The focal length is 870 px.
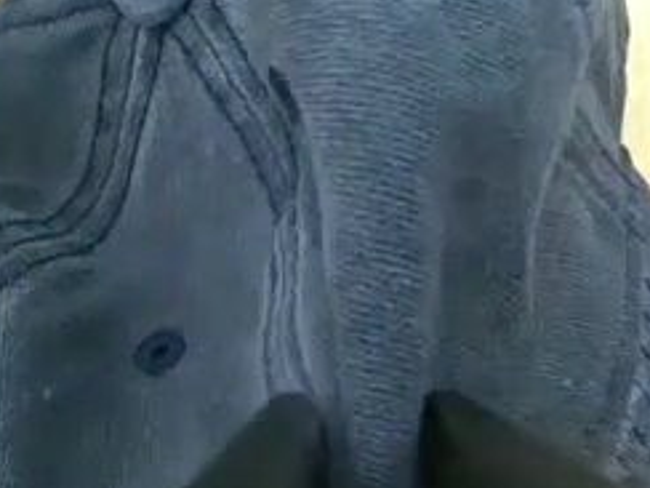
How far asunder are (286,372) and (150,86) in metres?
0.07

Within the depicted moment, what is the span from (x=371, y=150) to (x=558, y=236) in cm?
4.3

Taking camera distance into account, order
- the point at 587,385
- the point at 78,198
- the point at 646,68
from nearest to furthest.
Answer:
the point at 587,385 < the point at 78,198 < the point at 646,68

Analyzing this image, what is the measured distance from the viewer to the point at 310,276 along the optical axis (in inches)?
4.29

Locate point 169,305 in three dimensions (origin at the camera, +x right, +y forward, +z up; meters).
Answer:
(-0.027, 0.148, -0.011)

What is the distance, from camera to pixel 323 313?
105 mm

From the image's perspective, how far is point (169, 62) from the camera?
157 millimetres

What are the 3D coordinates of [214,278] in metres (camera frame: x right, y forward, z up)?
(-0.019, 0.148, -0.006)

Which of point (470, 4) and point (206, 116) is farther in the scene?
point (206, 116)

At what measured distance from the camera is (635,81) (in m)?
0.18

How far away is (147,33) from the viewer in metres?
0.16

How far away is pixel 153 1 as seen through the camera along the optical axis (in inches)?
6.12

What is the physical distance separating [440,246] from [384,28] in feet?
0.09

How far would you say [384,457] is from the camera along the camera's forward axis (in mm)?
101

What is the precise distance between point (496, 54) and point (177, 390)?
0.07m

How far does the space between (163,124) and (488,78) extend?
0.07 metres

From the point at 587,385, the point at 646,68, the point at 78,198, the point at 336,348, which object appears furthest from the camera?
the point at 646,68

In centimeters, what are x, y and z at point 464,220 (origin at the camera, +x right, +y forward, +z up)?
(1.8, 11.3, 0.3)

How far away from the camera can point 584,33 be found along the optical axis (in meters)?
0.12

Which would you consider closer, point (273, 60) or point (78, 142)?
point (273, 60)

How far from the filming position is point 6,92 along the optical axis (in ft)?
0.52

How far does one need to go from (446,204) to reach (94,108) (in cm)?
7.8

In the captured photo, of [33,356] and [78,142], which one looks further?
[78,142]
